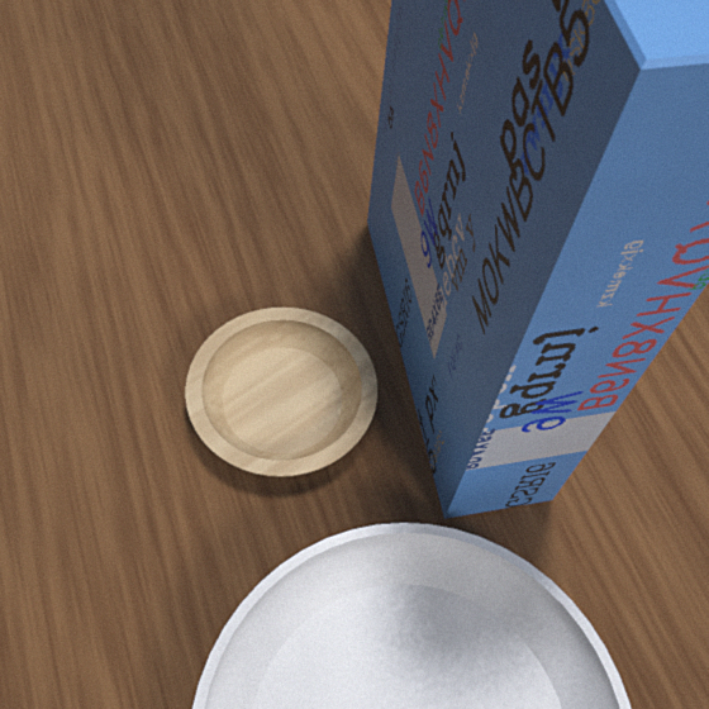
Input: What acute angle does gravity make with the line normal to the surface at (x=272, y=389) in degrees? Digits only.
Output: 0
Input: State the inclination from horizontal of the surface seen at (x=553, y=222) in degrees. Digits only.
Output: 90
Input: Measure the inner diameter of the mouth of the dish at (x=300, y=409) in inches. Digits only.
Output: 1.9
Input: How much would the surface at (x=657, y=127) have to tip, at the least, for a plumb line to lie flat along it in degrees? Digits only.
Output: 0
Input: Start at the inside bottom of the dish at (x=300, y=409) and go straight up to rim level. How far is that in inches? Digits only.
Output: 0.3
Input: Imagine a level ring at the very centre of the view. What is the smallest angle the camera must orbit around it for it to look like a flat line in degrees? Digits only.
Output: 59
